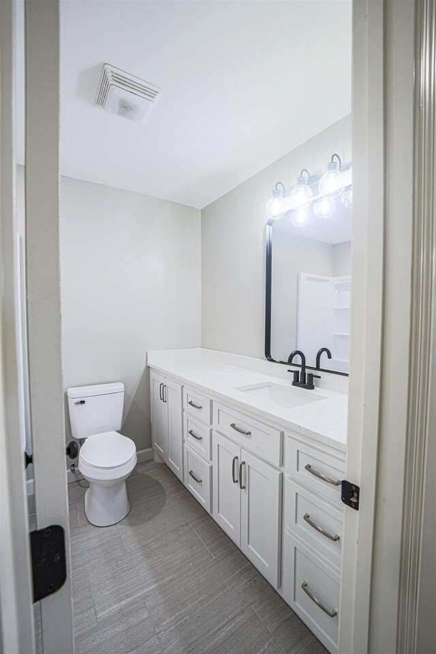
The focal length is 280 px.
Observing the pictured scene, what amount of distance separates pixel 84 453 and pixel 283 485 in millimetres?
1336

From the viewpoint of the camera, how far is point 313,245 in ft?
5.97

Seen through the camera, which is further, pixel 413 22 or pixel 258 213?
pixel 258 213

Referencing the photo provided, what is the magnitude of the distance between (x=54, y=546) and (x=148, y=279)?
2.41 m

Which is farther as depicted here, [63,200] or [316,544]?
[63,200]

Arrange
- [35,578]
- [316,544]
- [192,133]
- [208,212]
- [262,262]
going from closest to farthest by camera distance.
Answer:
[35,578] → [316,544] → [192,133] → [262,262] → [208,212]

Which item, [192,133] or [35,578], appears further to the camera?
[192,133]

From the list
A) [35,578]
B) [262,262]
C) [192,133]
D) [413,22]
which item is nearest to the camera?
[35,578]

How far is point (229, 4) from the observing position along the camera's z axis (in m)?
1.06

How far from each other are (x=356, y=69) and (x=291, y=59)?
0.92 metres

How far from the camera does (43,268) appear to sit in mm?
408

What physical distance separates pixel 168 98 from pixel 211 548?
99.1 inches

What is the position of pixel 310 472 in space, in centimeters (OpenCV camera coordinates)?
(37, 58, 112)

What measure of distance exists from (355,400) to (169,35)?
1.57m

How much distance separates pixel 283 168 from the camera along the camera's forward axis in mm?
1970

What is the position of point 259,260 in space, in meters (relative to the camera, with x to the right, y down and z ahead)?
(0.32, -0.52, 2.19)

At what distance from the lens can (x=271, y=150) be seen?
190 cm

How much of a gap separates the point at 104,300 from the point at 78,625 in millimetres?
2004

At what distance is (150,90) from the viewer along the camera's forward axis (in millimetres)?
1434

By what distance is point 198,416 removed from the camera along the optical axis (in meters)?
1.87

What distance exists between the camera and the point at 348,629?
25.8 inches

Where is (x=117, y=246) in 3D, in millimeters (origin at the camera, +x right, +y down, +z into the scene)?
(-892, -710, 2490)

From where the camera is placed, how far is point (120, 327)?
8.30 ft
